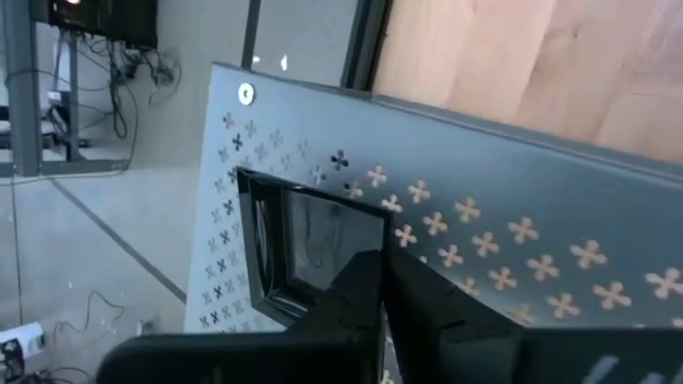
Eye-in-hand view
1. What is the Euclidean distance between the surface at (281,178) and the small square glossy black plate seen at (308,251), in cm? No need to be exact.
3 cm
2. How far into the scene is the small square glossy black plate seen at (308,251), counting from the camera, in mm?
134 mm
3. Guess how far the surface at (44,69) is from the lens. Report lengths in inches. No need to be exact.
78 in
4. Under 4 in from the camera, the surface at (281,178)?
nope
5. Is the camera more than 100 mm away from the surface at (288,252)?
yep
